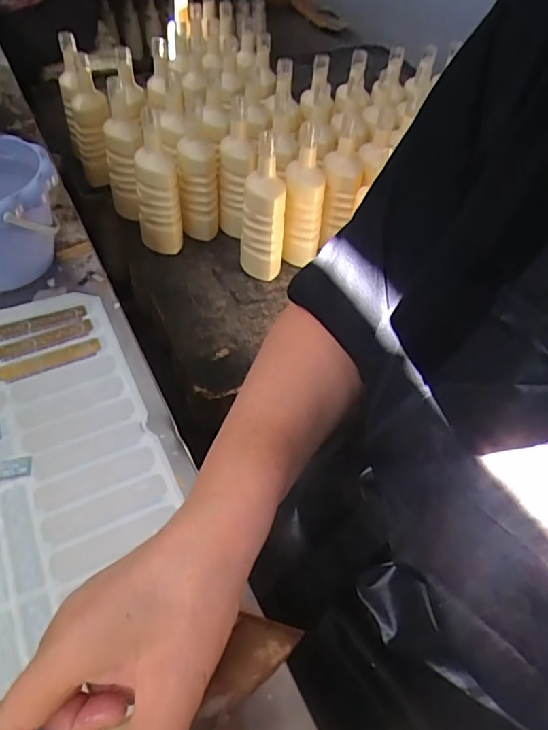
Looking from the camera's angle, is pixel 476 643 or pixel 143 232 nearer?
pixel 476 643

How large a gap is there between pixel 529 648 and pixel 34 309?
1.662 ft

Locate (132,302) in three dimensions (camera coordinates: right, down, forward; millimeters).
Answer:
(-383, -169, 1409)

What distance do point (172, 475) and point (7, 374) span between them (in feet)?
0.637

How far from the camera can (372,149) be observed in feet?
3.164

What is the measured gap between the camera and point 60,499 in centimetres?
40.5

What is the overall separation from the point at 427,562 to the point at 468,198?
0.635ft

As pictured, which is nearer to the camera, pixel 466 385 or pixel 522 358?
pixel 522 358

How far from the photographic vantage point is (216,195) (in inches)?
39.55

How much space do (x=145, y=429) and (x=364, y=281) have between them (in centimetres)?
23.4

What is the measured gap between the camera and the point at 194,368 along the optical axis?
2.720ft

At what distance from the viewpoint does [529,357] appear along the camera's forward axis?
9.08 inches

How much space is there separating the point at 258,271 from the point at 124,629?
814 millimetres

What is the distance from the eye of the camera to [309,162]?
88.9 centimetres

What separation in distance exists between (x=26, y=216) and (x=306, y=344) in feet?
1.001

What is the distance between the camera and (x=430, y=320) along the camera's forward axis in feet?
0.919

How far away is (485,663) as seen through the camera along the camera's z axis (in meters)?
0.273

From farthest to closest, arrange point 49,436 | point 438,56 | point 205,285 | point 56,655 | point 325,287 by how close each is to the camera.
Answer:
point 438,56
point 205,285
point 49,436
point 325,287
point 56,655

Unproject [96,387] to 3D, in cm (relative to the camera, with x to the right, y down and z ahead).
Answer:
(-16.5, 2.0, 48.0)

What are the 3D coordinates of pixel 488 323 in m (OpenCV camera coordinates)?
(0.103, -0.020, 0.250)

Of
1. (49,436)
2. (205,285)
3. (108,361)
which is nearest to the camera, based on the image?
(49,436)

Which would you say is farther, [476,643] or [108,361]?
[108,361]

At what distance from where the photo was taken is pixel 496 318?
9.68 inches
